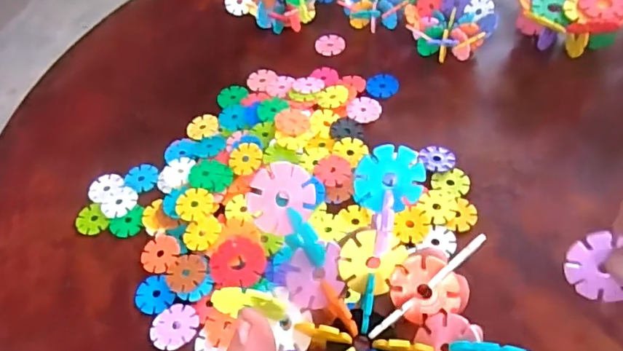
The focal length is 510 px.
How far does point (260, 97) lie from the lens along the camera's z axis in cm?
51.2

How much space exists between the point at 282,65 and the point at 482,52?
209 millimetres

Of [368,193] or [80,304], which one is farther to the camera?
[80,304]

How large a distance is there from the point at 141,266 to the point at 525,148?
347mm

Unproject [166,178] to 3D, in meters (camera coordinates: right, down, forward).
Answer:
(-0.132, 0.002, 0.461)

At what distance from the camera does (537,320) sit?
351mm

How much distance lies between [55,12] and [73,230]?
1.135 m

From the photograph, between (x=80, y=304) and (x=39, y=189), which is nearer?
(x=80, y=304)

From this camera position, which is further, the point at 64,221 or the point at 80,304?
the point at 64,221

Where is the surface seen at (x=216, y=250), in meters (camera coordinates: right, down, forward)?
(-0.076, 0.061, 0.409)

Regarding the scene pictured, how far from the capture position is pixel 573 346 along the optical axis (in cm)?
33.9

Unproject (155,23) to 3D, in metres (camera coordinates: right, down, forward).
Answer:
(-0.188, -0.182, 0.611)

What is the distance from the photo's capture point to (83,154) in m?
0.489

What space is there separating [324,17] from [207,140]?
20.7cm

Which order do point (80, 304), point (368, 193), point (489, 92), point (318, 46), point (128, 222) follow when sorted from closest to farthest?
point (368, 193)
point (80, 304)
point (128, 222)
point (489, 92)
point (318, 46)

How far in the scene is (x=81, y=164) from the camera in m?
0.481

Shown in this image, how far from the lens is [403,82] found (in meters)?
0.515

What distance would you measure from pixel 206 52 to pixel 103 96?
0.120m

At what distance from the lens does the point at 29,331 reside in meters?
0.385

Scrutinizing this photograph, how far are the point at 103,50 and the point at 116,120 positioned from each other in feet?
0.408

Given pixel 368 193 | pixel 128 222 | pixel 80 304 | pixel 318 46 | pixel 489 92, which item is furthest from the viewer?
pixel 318 46

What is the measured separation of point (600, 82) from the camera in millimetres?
494

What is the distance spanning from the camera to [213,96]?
52.3 cm
